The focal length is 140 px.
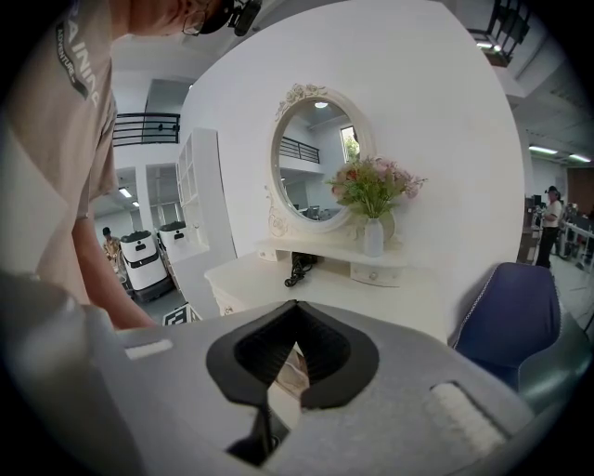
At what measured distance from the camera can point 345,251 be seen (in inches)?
20.04

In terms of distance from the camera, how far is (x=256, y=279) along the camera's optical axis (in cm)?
57.6

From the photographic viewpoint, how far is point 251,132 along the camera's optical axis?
0.791m

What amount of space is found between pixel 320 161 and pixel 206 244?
4.197 ft

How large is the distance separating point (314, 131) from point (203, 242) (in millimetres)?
1439

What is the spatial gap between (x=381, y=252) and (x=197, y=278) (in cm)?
140.2

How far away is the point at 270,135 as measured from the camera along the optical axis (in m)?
0.646

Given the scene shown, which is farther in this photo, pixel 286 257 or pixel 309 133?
pixel 286 257

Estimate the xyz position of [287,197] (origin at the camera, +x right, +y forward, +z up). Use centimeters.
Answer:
(-5.4, 75.2, 20.0)

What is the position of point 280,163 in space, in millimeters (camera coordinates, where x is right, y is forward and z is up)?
(-90, 721, 389)

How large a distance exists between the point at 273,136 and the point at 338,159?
0.373 metres

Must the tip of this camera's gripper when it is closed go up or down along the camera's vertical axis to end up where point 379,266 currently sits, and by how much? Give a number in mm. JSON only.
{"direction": "down", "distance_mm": 44}

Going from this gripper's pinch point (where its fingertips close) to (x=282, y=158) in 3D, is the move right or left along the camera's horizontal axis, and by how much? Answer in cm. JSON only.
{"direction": "left", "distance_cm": 7.2}

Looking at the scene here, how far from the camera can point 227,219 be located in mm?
1298

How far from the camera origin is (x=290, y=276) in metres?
0.560

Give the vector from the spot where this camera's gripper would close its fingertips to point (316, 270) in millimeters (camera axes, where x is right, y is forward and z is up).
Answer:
(86, 472, -98)

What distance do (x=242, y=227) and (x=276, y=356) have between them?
1154 mm

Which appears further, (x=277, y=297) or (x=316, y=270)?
(x=316, y=270)

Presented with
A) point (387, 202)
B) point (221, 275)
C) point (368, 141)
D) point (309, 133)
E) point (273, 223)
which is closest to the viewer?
point (387, 202)

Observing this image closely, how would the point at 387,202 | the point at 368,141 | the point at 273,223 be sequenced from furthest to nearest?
1. the point at 273,223
2. the point at 368,141
3. the point at 387,202

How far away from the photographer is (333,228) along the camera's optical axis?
0.580 meters

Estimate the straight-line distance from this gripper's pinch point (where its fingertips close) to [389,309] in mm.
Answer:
353

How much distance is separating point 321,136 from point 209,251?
4.138ft

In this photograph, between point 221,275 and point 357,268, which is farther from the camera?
point 221,275

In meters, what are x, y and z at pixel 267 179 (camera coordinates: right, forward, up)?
(-0.162, 0.738, 0.299)

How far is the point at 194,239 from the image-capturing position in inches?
63.52

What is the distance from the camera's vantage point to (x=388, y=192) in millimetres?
345
